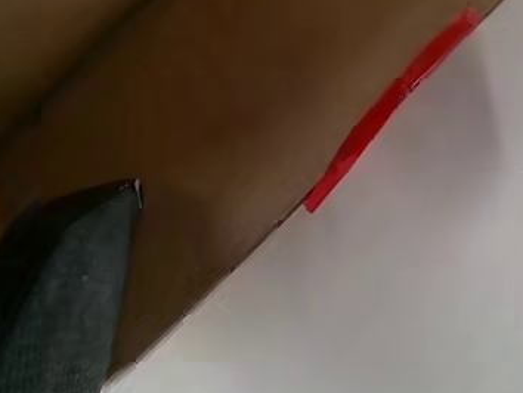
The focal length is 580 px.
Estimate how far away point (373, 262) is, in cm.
11.6
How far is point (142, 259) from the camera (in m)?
0.099
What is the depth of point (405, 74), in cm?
11.1
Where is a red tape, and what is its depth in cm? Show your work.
Location: (451, 37)
Endpoints: (305, 202), (474, 10)
Size in pixels = √((474 − 305)² + (202 − 10)²) = 256 px
Physical size ≈ 4.9 cm
Distance from the camera = focal length × physical size / size in pixels = 580 × 4.9 / 256 = 11.1 cm
